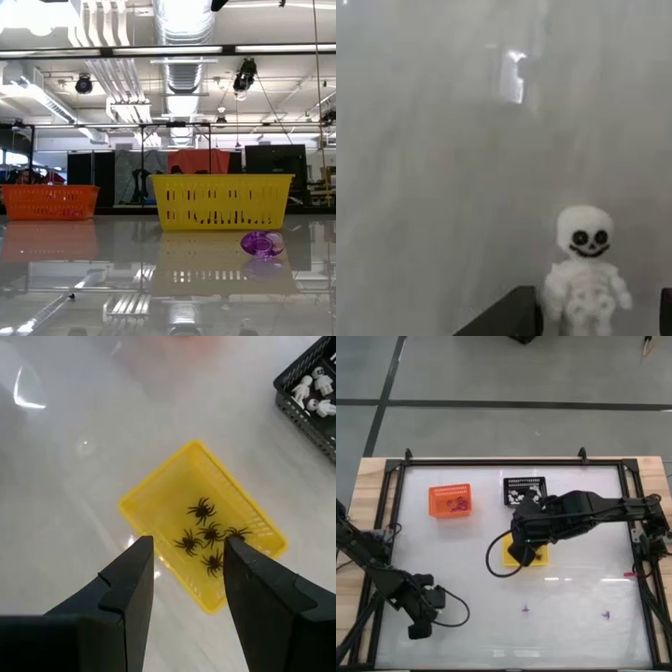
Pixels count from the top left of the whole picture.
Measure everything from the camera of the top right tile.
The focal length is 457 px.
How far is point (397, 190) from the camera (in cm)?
9.8
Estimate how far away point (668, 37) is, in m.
0.10
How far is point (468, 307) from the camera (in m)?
0.11
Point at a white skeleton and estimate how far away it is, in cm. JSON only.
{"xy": [582, 276], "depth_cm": 10.5}
